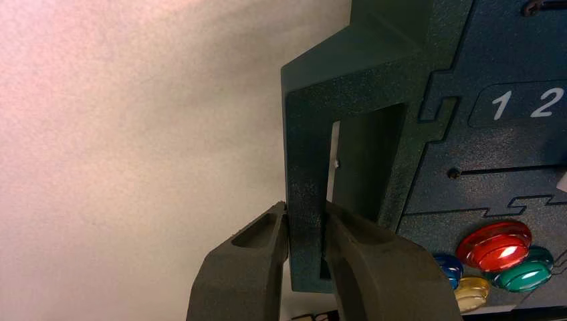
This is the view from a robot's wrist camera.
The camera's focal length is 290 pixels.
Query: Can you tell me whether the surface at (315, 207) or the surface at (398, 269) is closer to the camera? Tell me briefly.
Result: The surface at (398, 269) sits closer.
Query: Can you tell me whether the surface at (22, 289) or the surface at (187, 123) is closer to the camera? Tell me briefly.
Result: The surface at (187, 123) sits closer.
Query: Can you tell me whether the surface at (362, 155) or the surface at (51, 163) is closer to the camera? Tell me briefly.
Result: The surface at (362, 155) sits closer.
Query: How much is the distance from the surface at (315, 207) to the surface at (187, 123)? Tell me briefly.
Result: Estimated: 11.1 cm.
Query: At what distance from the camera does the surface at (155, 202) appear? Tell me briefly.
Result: Estimated at 22.9 cm.
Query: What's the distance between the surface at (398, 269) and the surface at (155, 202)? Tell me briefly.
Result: Just about 20.3 cm.
